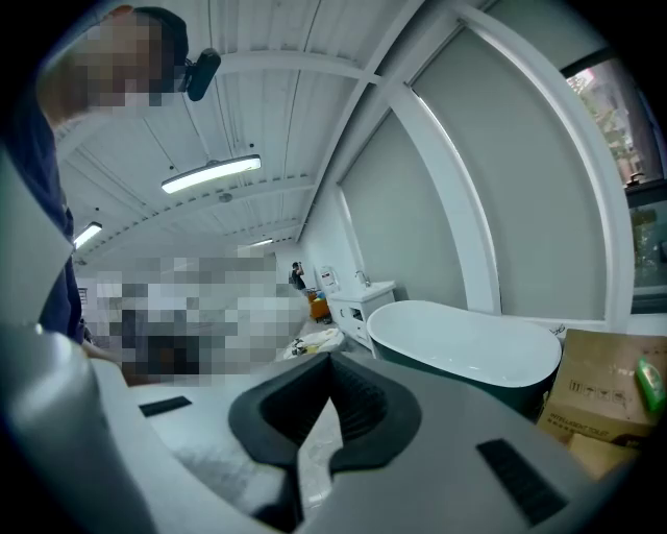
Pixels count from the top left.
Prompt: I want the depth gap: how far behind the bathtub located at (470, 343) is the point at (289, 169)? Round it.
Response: 1.3 meters.

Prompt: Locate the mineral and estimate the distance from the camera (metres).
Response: Not in view.

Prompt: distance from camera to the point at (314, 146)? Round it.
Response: 1.8 meters.

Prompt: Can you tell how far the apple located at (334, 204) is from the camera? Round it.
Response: No apple in this image.

